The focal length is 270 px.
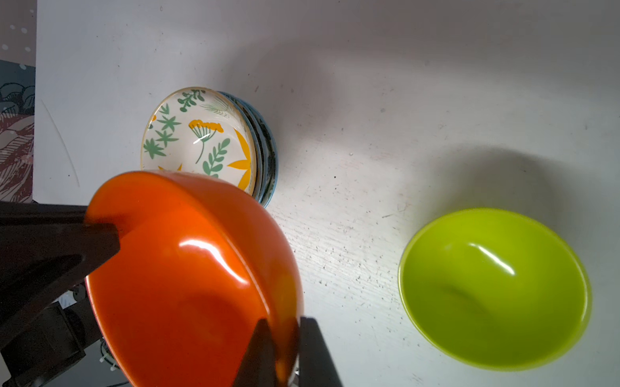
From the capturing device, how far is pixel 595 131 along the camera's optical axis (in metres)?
0.22

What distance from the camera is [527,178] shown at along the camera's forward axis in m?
0.23

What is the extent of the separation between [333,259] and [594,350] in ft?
0.70

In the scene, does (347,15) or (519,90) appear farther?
(347,15)

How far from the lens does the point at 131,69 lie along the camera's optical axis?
1.083 feet

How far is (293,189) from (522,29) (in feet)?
0.74

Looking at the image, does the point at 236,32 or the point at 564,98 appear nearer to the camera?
the point at 564,98

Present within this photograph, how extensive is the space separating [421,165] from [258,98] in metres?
0.18

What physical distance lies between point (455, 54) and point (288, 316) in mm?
241

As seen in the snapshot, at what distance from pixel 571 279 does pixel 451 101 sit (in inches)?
5.57

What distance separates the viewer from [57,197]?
1.382ft

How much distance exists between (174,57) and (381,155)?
0.27 metres

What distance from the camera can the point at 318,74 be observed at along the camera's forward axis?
0.26 metres

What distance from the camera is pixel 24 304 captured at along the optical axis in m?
0.09

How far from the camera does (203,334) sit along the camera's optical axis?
13.1cm

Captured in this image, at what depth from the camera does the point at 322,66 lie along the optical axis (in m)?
0.26

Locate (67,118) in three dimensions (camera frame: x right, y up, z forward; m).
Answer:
(-0.387, 0.111, 0.384)

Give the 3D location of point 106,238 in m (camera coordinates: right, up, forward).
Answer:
(-0.088, -0.018, 0.108)

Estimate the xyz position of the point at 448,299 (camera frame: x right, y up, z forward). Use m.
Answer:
(0.118, -0.086, 0.249)

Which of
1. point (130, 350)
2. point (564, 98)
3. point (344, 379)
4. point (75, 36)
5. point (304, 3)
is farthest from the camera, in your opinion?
point (75, 36)

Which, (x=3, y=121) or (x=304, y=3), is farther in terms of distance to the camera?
(x=3, y=121)

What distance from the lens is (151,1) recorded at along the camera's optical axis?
305 mm

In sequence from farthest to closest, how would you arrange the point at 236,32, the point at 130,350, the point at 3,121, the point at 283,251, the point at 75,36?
the point at 3,121 > the point at 75,36 > the point at 236,32 > the point at 130,350 > the point at 283,251
